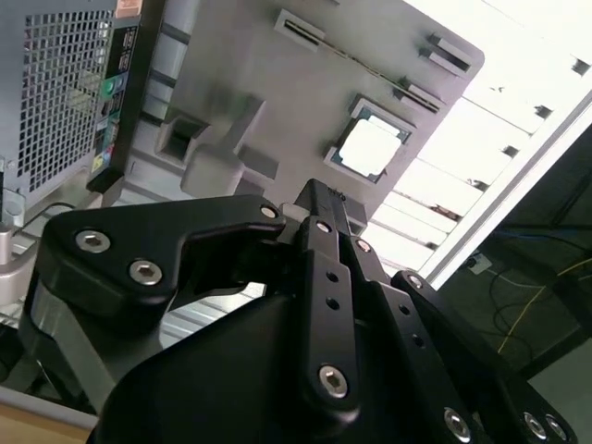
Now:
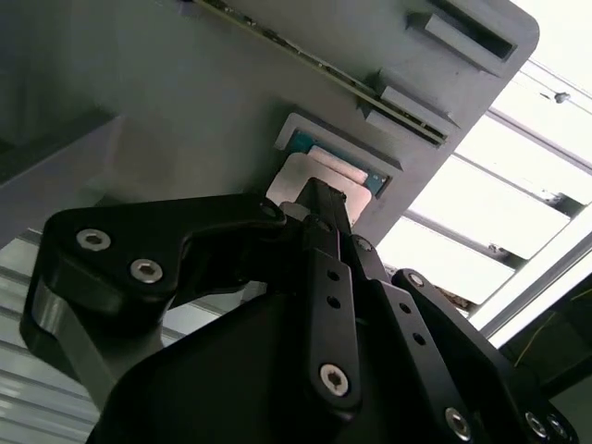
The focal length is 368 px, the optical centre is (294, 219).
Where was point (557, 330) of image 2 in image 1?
[546, 304]
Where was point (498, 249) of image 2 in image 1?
[473, 181]
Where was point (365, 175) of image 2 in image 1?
[398, 131]
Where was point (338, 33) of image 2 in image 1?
[385, 58]
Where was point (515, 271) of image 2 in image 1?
[483, 192]
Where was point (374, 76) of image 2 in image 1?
[402, 79]
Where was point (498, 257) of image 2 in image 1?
[473, 185]
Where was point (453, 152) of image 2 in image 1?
[444, 119]
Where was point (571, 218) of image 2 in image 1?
[512, 158]
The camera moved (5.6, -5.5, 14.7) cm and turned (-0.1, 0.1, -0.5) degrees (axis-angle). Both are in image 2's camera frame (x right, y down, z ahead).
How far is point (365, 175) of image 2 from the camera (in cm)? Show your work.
Same point in image 1: (398, 131)
Lens distortion: small
With the camera's turn undone = (398, 131) rotated by (0.1, -0.1, 0.5) degrees = (398, 131)
Shift in y = 131 − 175 = -44 px
Pixels from centre = 131 − 219 = -88 px
Depth = (focal length × move down − pixels from centre × move ahead) ÷ shift = (368 × (-5.5) − (-88) × 14.7) ÷ (-44) = (-2024 − (-1293.6)) ÷ (-44) = -730.4 ÷ (-44) = 16.6 cm
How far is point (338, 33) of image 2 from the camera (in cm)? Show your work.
Same point in image 1: (385, 58)
Lens distortion: small
With the camera's turn undone = (385, 58) rotated by (0.1, -0.1, 0.5) degrees = (386, 58)
Shift in x = 386 − 338 = 48 px
Pixels from centre = 386 − 294 = 92 px
Depth = (focal length × move right − pixels from centre × move ahead) ÷ shift = (368 × 5.6 − 92 × 14.7) ÷ 48 = (2060.8 − 1352.4) ÷ 48 = 708.4 ÷ 48 = 14.8 cm
